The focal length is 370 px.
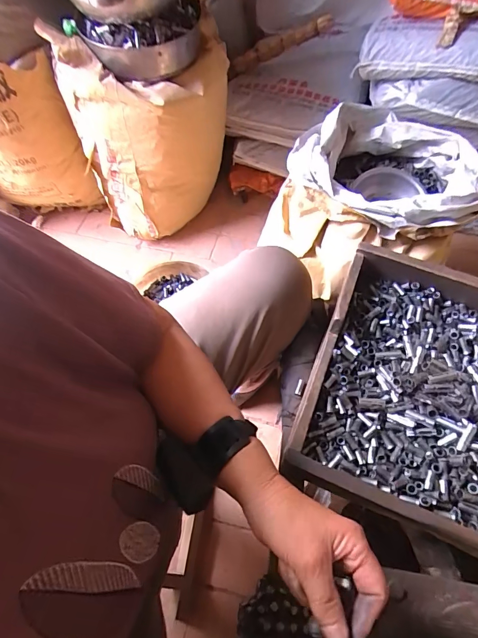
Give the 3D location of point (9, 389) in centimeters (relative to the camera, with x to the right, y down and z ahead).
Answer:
(-14.1, 4.3, 22.8)

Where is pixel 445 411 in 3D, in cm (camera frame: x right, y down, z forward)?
(27.7, 12.5, 49.7)

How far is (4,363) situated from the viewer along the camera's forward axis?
0.740 feet

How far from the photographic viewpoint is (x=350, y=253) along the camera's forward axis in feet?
2.23

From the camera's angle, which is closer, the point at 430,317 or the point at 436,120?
the point at 430,317

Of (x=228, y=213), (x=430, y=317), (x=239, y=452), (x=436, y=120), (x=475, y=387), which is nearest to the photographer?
(x=239, y=452)

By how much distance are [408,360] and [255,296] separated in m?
0.24

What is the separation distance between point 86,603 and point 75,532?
0.06 metres

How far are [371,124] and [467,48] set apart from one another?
0.30m

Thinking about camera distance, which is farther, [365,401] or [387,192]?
[387,192]

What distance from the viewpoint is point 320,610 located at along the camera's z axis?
0.934 ft

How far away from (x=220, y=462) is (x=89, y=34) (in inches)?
31.02

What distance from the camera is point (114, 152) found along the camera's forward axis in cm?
86.1

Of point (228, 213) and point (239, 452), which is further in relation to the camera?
point (228, 213)

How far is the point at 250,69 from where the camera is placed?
978mm

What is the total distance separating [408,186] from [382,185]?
0.05 metres

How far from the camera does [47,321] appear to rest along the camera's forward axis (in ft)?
0.83

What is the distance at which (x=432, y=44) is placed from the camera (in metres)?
0.84

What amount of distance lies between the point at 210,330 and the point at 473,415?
0.37 metres

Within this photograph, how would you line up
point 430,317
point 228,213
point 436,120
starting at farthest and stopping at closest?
point 228,213 > point 436,120 > point 430,317

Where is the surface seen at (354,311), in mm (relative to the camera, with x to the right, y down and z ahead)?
(179, -11, 573)

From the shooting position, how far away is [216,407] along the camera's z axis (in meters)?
0.37

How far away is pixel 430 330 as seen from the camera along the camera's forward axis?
565mm
